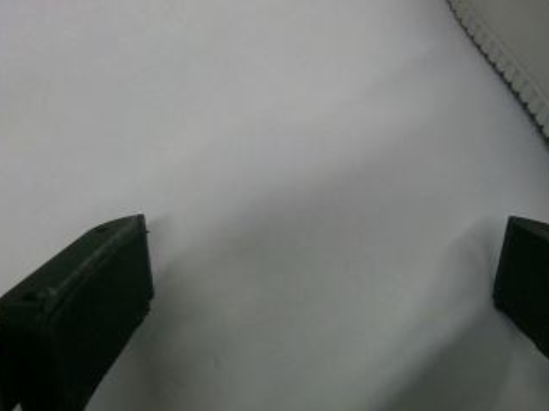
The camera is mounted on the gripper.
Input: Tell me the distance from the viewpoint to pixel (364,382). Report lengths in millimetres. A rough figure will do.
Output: 86
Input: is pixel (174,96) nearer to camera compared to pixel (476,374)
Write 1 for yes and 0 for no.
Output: 0
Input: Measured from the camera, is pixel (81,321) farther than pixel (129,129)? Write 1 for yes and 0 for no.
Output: 0
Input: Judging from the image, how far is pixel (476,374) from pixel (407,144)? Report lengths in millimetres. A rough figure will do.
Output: 66
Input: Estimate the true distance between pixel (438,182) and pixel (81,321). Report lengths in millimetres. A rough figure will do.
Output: 95
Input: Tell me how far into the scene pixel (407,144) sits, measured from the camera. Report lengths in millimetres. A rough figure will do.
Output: 114
